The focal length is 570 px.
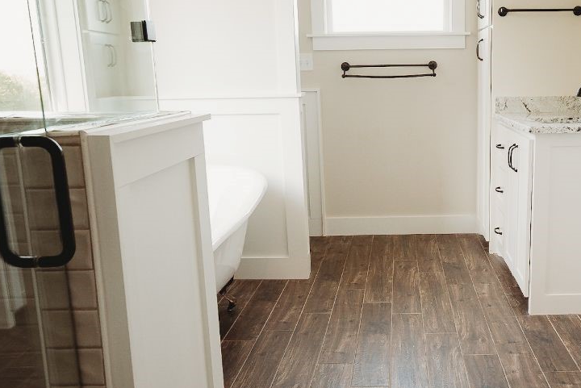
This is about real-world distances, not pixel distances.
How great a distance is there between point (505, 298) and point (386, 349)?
2.59 ft

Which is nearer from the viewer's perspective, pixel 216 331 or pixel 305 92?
pixel 216 331

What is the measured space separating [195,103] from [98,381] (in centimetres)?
232

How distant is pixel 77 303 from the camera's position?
3.54 feet

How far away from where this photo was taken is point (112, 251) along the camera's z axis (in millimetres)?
1064

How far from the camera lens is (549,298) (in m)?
2.43

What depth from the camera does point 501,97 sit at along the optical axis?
10.3 ft

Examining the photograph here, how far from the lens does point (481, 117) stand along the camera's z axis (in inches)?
141

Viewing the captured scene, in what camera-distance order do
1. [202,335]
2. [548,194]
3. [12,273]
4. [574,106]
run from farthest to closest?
[574,106] → [548,194] → [202,335] → [12,273]

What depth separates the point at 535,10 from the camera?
299cm

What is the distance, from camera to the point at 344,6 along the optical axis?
3874 millimetres

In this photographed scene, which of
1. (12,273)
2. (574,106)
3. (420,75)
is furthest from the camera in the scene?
(420,75)

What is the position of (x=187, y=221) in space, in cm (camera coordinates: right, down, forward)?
(-23, 7, 144)

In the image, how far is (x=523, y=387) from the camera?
1.92m

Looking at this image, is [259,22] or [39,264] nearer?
[39,264]

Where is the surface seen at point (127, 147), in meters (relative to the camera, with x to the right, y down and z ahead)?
(-0.28, -0.08, 1.10)

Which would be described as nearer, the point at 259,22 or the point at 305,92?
the point at 259,22

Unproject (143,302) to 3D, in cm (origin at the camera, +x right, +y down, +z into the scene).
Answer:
(-27, 21, 118)

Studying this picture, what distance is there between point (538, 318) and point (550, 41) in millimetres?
1585

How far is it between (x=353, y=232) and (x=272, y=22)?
1622 mm

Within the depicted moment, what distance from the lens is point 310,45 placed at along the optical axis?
3909 mm

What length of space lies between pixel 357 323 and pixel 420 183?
1.59 meters

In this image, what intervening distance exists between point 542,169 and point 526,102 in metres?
0.95
